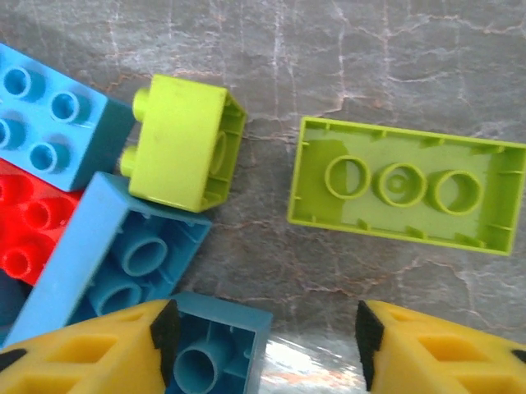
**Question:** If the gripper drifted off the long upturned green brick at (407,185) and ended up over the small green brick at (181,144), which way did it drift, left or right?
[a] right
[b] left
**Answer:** b

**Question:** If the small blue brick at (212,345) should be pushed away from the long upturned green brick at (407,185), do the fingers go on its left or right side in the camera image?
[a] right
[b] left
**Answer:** a

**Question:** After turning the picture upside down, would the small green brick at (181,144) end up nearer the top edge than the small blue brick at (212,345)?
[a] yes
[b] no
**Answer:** b

